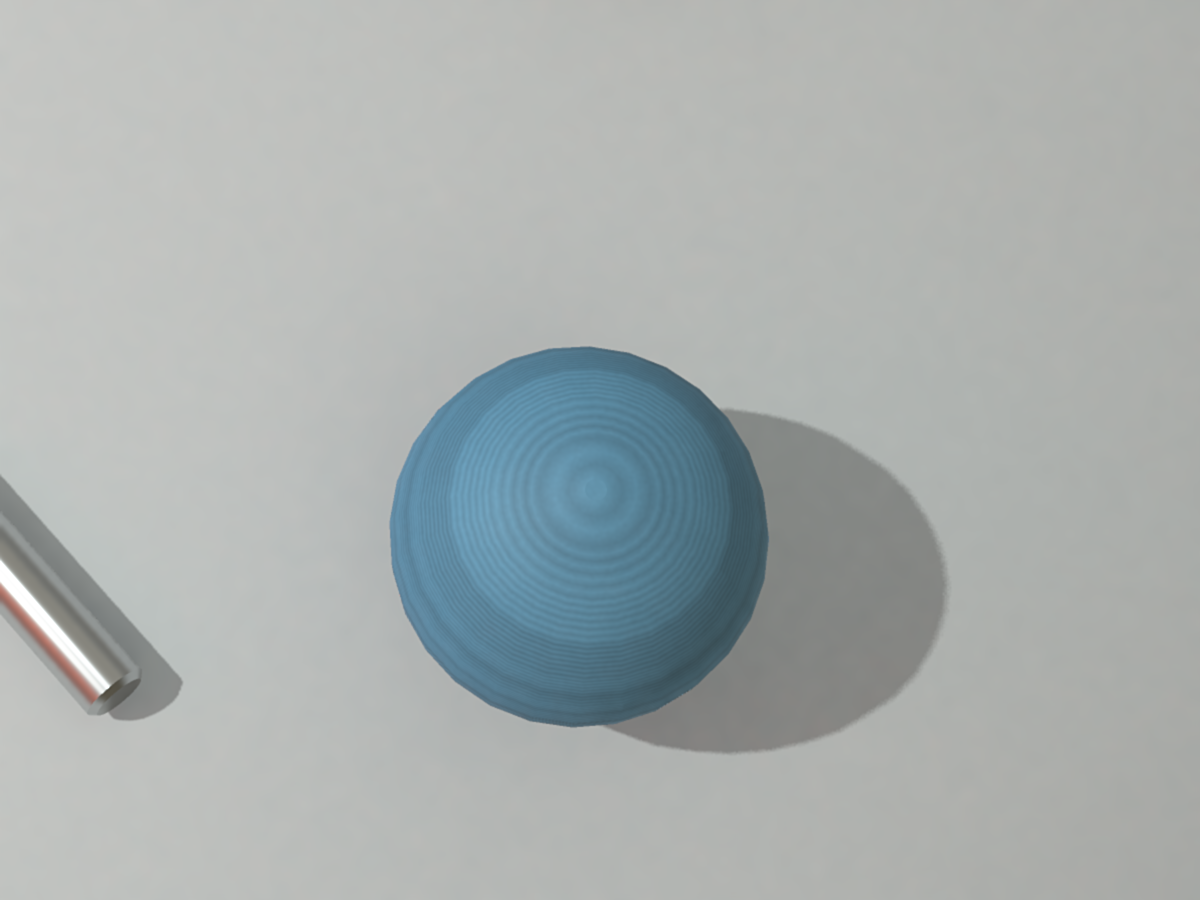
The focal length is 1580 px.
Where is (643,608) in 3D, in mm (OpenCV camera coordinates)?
(6, 21, 213)

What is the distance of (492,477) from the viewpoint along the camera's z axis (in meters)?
0.214

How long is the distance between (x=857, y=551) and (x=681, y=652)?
63 millimetres

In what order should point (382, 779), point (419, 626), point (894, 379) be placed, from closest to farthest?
point (419, 626) → point (382, 779) → point (894, 379)

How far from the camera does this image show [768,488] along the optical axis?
0.896ft

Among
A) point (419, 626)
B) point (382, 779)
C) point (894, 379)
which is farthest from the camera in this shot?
point (894, 379)

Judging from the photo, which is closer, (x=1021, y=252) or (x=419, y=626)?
(x=419, y=626)

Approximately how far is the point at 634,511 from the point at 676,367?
70 mm

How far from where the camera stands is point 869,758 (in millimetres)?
262

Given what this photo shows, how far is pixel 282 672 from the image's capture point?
257mm

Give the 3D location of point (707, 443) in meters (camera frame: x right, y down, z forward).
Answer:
(0.015, -0.001, 0.222)

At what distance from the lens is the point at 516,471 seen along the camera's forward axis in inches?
8.40

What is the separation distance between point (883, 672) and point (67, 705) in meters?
0.133

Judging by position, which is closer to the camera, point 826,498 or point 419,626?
point 419,626

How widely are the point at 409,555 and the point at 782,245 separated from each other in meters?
0.101

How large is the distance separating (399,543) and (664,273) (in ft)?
0.269

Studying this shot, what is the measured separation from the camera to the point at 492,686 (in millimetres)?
223

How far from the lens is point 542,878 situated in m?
0.252

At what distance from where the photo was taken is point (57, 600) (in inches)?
9.74

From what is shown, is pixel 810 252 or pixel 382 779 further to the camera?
pixel 810 252

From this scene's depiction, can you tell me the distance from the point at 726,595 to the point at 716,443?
0.070 feet

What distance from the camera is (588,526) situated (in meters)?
0.210

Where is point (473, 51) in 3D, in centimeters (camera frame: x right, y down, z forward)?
(-2.3, -7.3, 29.0)
